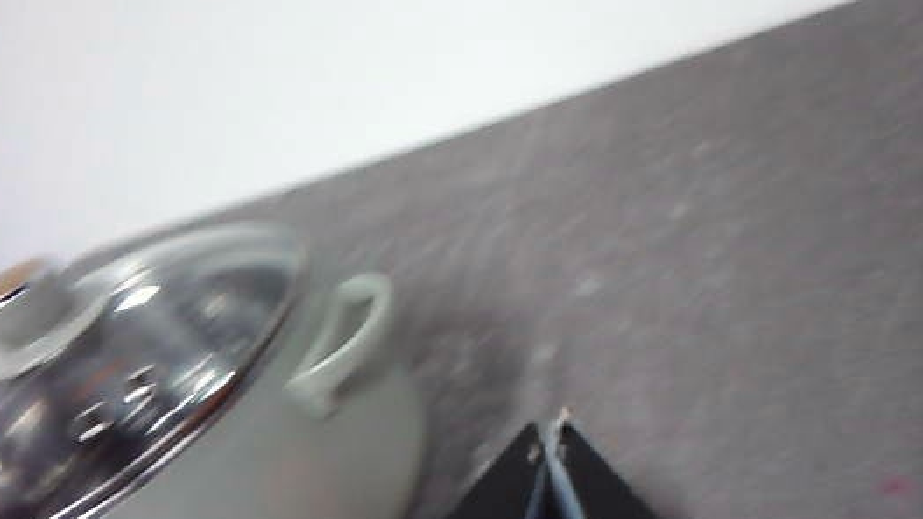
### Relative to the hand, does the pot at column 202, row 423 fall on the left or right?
left

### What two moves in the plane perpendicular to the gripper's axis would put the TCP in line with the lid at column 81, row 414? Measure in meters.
Shift 0.271 m to the left and 0.163 m down.

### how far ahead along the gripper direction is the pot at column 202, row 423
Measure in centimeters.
15.4 cm.

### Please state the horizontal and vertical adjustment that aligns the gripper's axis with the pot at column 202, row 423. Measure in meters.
Aligning the claw with the pot at column 202, row 423 in the end effector's frame takes 0.134 m to the left and 0.087 m down.

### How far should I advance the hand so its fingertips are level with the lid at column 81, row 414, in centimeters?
Around 29.0 cm to go.

